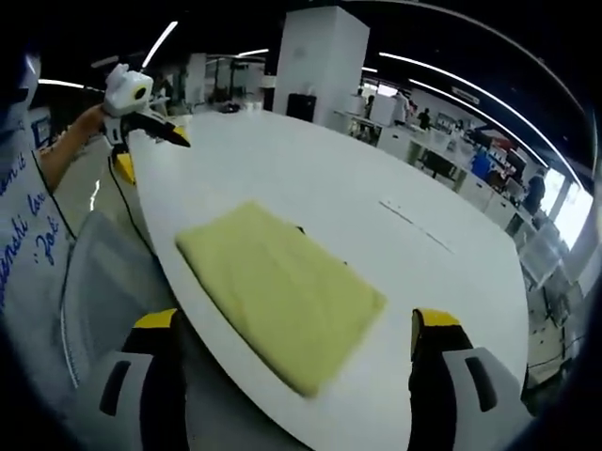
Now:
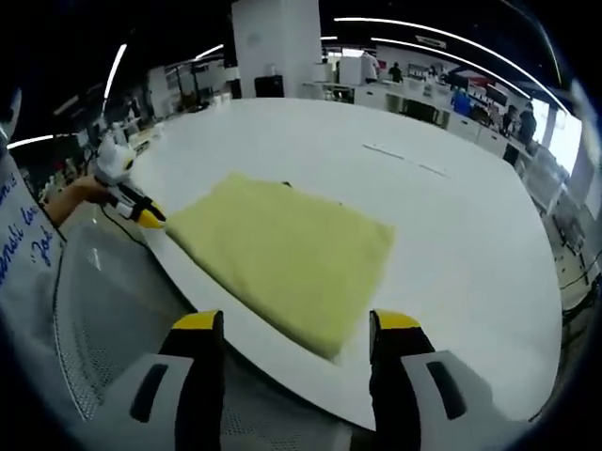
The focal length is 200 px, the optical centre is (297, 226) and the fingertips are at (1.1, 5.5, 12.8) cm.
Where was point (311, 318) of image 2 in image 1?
[295, 359]
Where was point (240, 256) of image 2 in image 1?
[243, 291]
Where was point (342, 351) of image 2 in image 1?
[318, 394]
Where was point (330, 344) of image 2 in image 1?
[308, 385]
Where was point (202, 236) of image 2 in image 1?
[210, 259]
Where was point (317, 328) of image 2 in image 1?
[300, 371]
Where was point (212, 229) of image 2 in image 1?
[221, 257]
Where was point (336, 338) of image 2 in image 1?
[313, 382]
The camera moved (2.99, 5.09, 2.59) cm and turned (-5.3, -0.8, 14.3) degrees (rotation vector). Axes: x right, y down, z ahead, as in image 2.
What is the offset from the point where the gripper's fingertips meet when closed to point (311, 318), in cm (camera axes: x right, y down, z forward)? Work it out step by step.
In image 1: (295, 359)
Lens distortion: too large to triangulate
Estimated depth ≈ 20.4 cm
Right of the camera ≈ 1.6 cm
Down from the camera ≈ 10.3 cm
From the fingertips = (right, down, depth) - fingertips = (1.6, 10.3, 20.4) - (1.1, 5.5, 12.8) = (0.5, 4.8, 7.6) cm
Between the fingers? no
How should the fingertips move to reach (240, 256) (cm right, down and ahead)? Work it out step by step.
In image 1: (243, 291)
Lens distortion: too large to triangulate
Estimated depth ≈ 27.3 cm
Right of the camera ≈ -8.1 cm
Down from the camera ≈ 4.2 cm
From the fingertips = (right, down, depth) - fingertips = (-8.1, 4.2, 27.3) - (1.1, 5.5, 12.8) = (-9.2, -1.3, 14.5) cm
Between the fingers? no
